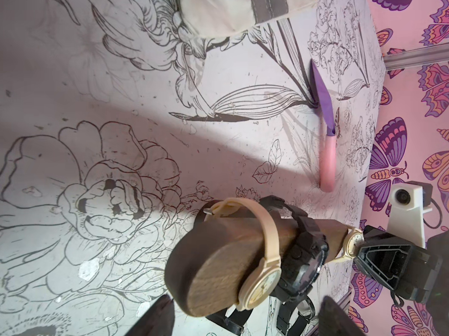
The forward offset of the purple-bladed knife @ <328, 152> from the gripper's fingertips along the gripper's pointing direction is 29 centimeters.
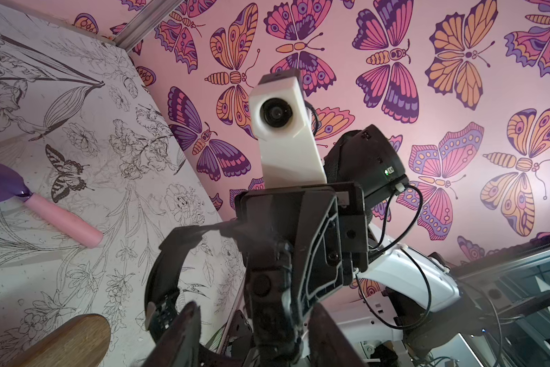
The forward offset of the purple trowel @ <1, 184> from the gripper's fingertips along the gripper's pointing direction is 18 centimeters.
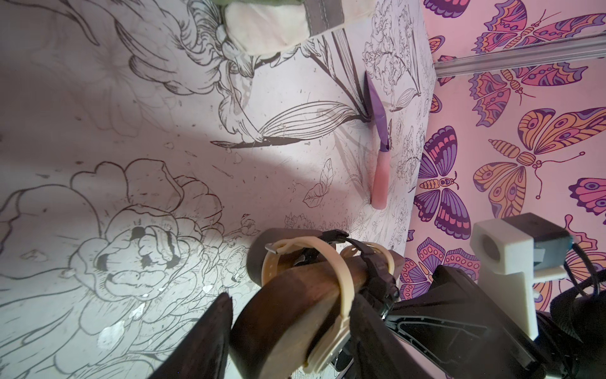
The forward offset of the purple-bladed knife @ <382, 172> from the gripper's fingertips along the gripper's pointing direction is 26 centimeters.
